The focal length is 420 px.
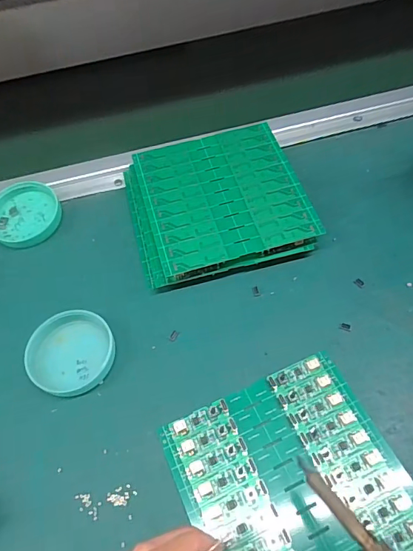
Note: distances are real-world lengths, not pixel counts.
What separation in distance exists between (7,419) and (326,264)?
27.4 cm

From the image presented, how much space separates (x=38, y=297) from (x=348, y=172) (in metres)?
0.309

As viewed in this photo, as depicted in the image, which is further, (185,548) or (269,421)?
(269,421)

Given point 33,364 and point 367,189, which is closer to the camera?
point 33,364

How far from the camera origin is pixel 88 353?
325 millimetres

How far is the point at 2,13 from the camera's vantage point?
0.481m

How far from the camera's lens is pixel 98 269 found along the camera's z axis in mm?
369

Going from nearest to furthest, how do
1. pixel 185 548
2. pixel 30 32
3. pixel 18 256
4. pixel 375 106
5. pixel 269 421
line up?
1. pixel 185 548
2. pixel 269 421
3. pixel 18 256
4. pixel 375 106
5. pixel 30 32

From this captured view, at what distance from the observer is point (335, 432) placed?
28.4 centimetres

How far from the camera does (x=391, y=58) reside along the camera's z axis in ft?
1.980

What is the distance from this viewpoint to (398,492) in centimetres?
26.1

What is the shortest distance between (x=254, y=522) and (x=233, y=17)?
65.9 centimetres

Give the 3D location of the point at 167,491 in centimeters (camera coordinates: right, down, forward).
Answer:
(-2.5, 13.9, 27.1)

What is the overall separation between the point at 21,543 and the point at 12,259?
0.224 metres

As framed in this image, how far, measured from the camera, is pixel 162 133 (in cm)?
58.6

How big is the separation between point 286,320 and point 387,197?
0.161m

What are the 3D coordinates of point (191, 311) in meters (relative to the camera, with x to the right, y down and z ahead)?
(-0.012, 0.029, 0.340)

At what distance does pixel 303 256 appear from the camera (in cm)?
36.1

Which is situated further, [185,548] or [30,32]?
[30,32]

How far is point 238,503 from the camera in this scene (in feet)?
0.867

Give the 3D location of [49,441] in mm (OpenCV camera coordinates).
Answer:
(-108, 115, 292)

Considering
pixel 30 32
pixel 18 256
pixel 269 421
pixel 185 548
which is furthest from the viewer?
pixel 30 32

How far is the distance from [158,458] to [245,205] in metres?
0.211
